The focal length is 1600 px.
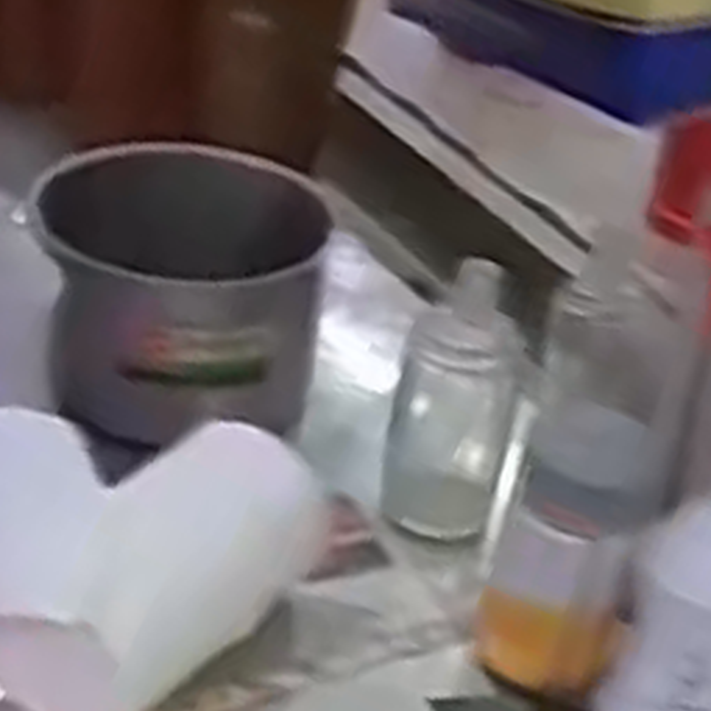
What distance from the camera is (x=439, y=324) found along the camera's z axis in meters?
0.683

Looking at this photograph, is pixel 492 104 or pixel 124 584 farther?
pixel 492 104

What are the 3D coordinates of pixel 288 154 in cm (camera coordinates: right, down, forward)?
(-3.9, -11.7, 94.2)

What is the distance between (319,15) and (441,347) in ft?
0.985

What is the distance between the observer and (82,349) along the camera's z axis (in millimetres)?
704

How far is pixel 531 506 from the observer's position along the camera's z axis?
23.30 inches

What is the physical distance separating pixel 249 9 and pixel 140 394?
28.3 cm

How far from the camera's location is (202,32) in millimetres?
920

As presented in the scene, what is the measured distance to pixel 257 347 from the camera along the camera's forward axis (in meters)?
0.718

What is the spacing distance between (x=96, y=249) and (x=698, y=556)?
0.304 metres

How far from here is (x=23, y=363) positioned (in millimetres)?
691

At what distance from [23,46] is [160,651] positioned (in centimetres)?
53.5

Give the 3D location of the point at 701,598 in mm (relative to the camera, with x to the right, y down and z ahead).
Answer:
(125, 88, 569)

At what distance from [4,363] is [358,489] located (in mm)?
185

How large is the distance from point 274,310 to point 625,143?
0.321 m

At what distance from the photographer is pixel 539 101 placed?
3.145ft

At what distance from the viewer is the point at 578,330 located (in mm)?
720

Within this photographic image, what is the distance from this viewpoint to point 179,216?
0.729m

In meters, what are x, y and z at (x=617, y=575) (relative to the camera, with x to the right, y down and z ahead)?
(0.097, 0.082, 0.585)
